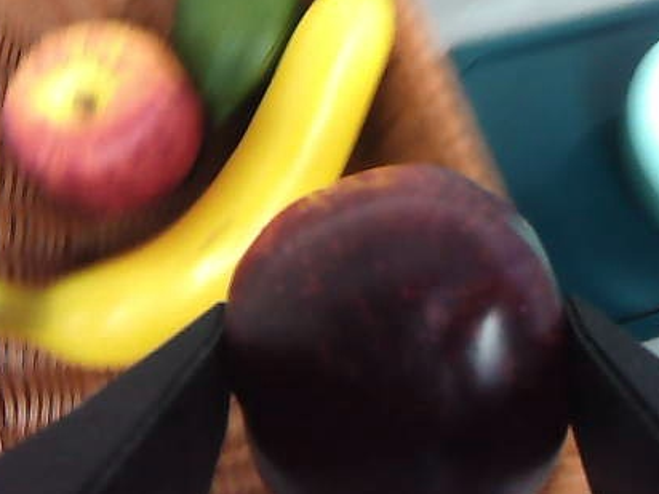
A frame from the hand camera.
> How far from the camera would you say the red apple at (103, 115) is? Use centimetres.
Looks like 26.4cm.
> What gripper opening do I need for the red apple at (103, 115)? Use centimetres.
That'd be about 6.7cm.
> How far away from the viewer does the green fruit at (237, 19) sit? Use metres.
Around 0.296m.
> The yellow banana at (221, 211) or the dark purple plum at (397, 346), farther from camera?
The yellow banana is the more distant one.
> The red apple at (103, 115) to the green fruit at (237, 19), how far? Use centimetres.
They're about 6.6cm apart.
